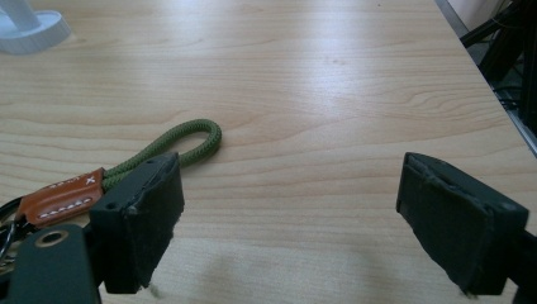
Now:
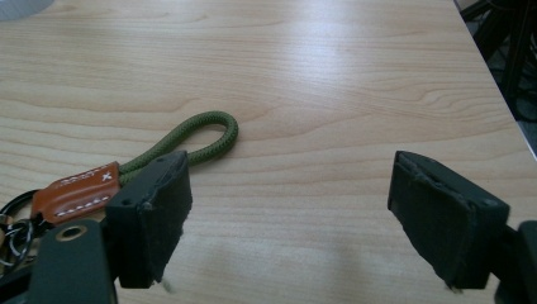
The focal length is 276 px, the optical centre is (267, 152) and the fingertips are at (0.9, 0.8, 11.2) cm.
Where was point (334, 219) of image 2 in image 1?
[317, 219]
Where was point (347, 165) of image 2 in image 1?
[330, 166]
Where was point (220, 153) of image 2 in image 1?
[203, 158]
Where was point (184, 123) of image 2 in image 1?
[169, 131]
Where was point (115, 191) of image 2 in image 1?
[98, 195]
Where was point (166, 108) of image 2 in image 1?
[157, 120]
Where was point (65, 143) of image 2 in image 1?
[60, 154]
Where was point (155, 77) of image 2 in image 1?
[149, 94]
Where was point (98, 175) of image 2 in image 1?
[82, 179]
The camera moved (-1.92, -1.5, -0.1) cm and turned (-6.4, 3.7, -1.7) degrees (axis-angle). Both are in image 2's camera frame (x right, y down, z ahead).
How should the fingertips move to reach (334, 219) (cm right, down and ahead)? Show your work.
Same point in image 1: (317, 219)
Lens distortion: small
With the camera's turn undone = (317, 219) rotated by (6.4, -3.7, 1.7) degrees = (296, 188)
Shift in x = 296 − 334 = -38 px
Pixels from centre = 296 − 267 = 29 px
Depth = (focal length × move right − pixels from centre × move ahead) ÷ shift = (276 × (-1.92) − 29 × (-0.1)) ÷ (-38) = (-529.92 − (-2.9)) ÷ (-38) = -527.02 ÷ (-38) = 13.9 cm
Right of the camera = (x − centre x) × depth ÷ focal length = (334 − 267) × 13.9 ÷ 276 = 3.4 cm
Down from the camera = (y − centre y) × depth ÷ focal length = (219 − 152) × 13.9 ÷ 276 = 3.4 cm
From the fingertips = (right, down, depth) − fingertips = (3.4, 3.4, 13.9) − (0.9, 0.8, 11.2) = (2.5, 2.6, 2.7) cm
If I closed now, would that point be between the fingertips? no
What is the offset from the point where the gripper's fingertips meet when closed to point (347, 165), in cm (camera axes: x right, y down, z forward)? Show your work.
Same point in image 1: (330, 166)
Lens distortion: small
With the camera's turn undone = (330, 166) rotated by (6.4, -3.7, 1.7) degrees = (312, 137)
Shift in x = 312 − 347 = -35 px
Pixels from centre = 312 − 267 = 45 px
Depth = (focal length × move right − pixels from centre × move ahead) ÷ shift = (276 × (-1.92) − 45 × (-0.1)) ÷ (-35) = (-529.92 − (-4.5)) ÷ (-35) = -525.42 ÷ (-35) = 15.0 cm
Right of the camera = (x − centre x) × depth ÷ focal length = (347 − 267) × 15.0 ÷ 276 = 4.3 cm
Down from the camera = (y − centre y) × depth ÷ focal length = (165 − 152) × 15.0 ÷ 276 = 0.7 cm
From the fingertips = (right, down, depth) − fingertips = (4.3, 0.7, 15.0) − (0.9, 0.8, 11.2) = (3.4, -0.1, 3.8) cm
If I closed now, would that point be between the fingertips? no
